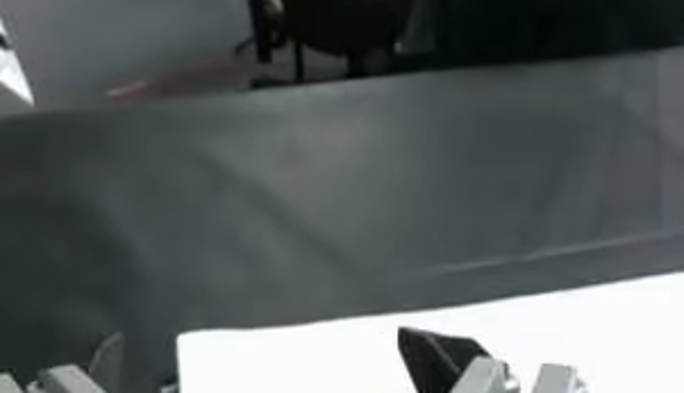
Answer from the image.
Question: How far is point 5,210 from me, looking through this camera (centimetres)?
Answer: Approximately 32.3 centimetres.

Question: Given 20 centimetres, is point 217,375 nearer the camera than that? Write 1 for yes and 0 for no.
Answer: 0

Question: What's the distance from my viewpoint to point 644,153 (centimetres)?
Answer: Approximately 37.9 centimetres.

